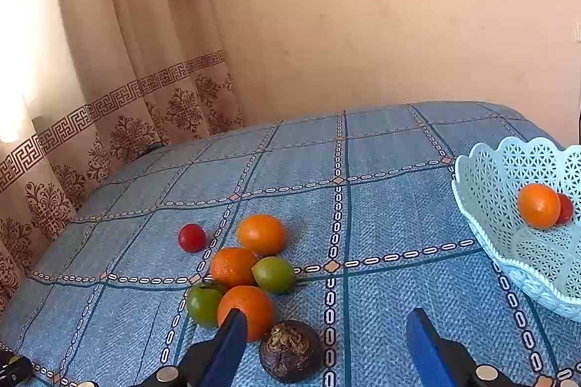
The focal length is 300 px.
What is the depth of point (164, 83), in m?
0.695
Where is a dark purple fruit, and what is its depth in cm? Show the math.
Pixel: (292, 351)
Edges: (268, 334), (316, 371)
Apparent size = √((316 - 268)² + (371 - 334)²) = 61 px
Real size ≈ 3.6 cm
Depth = focal length × real size / apparent size = 300 × 3.6 / 61 = 17.7 cm
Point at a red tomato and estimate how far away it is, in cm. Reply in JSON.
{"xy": [565, 209], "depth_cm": 19.7}
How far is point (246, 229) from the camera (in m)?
0.255
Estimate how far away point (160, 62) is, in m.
0.654
